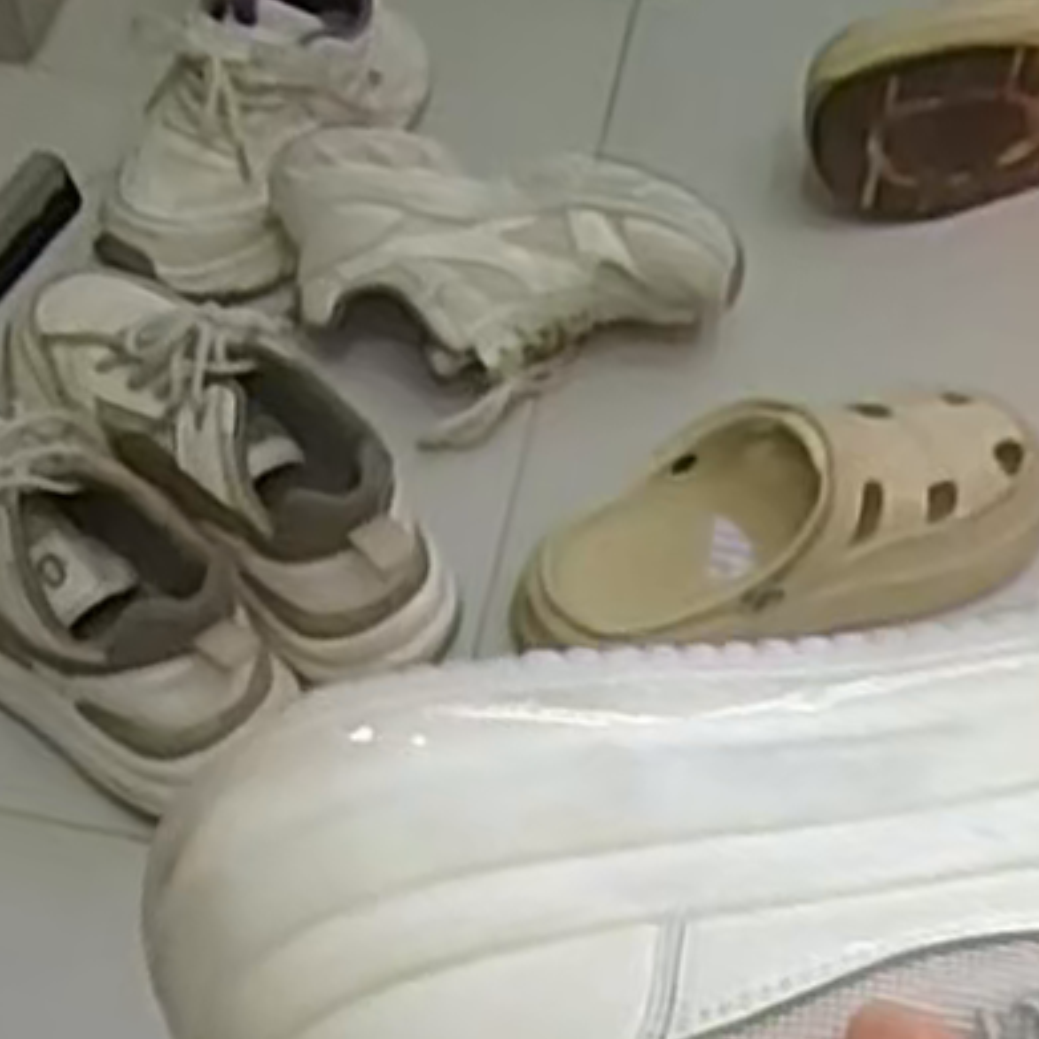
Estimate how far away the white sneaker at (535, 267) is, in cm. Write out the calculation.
Edges: (273, 212), (742, 270)
Real span across the line of sight ≈ 23.3 cm
Span in the image = √((742 − 273)² + (270 − 212)²) = 473 px
Focal length ≈ 1970 px
Distance = focal length × real span / span in the image = 1970 × 23.3 / 473 = 97.0 cm
